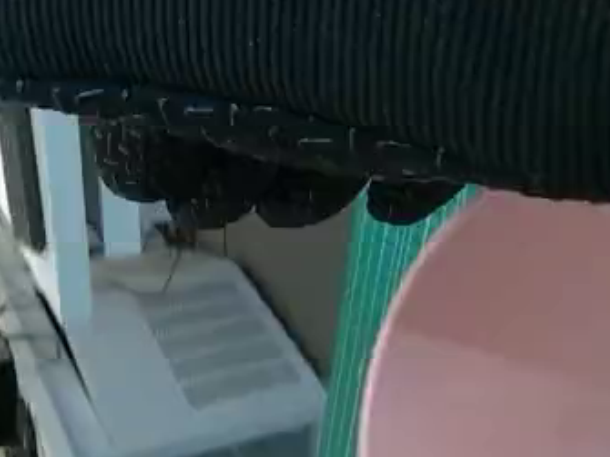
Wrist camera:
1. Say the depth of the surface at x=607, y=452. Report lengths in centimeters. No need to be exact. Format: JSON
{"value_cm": 19}
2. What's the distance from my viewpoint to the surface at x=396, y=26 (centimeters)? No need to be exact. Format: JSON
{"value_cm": 7}
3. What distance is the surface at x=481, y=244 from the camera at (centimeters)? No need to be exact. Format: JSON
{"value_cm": 18}
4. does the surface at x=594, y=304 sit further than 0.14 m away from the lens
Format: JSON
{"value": true}
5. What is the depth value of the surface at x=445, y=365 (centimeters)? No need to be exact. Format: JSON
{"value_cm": 19}
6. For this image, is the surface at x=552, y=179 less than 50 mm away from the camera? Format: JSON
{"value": false}
